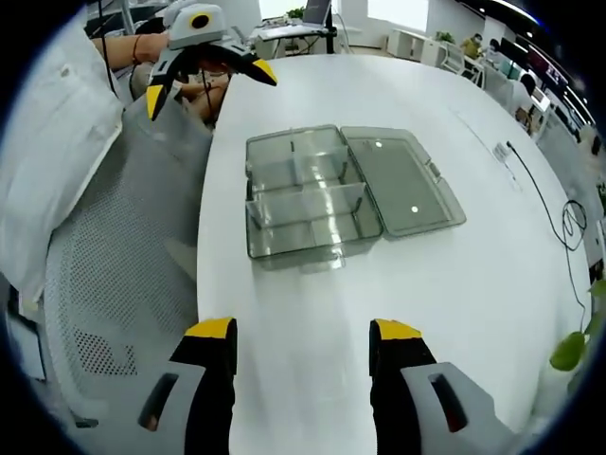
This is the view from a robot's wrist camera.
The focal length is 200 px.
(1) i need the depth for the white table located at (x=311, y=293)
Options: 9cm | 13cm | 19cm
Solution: 19cm
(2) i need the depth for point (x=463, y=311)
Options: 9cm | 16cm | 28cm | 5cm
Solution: 16cm
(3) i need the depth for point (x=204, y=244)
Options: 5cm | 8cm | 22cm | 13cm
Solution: 22cm
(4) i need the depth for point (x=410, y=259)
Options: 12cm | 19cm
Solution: 19cm
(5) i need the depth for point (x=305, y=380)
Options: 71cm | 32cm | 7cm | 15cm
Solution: 15cm
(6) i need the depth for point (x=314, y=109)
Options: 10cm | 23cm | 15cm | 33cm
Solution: 33cm
